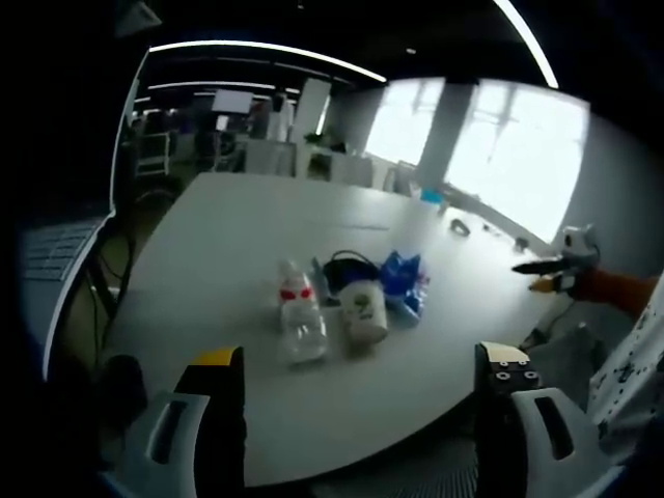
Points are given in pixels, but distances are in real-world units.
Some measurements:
Distance from the spot at (277,358) to the spot at (313,232)? Roughly is fine. 40 cm.
Depth of the spot at (343,108) from the viewer? Roughly is fine. 489 cm.
In this picture, how far from the camera is the spot at (351,241)? Roughly is fine. 62 cm.
So how far away from us is the spot at (313,232) in this picture? Roughly is fine. 60 cm.
